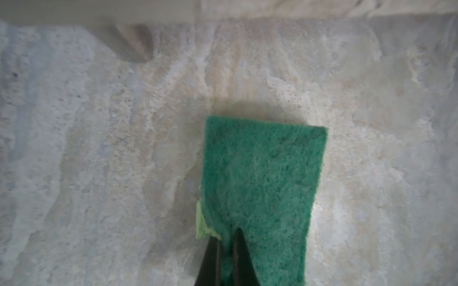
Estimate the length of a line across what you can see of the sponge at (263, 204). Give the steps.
Real size ≈ 6.5 cm
Opposite edges: (200, 198), (311, 209)
Size in the image = sqrt((311 - 200)^2 + (209 - 198)^2) = 112 px
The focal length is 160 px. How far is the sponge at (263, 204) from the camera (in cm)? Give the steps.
Distance = focal length * real size / size in the image = 160 * 6.5 / 112 = 9.3 cm
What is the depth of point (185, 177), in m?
0.101
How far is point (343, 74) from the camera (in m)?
0.112
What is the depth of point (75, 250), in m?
0.096
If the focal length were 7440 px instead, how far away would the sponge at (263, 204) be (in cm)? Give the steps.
Distance = focal length * real size / size in the image = 7440 * 6.5 / 112 = 431.8 cm
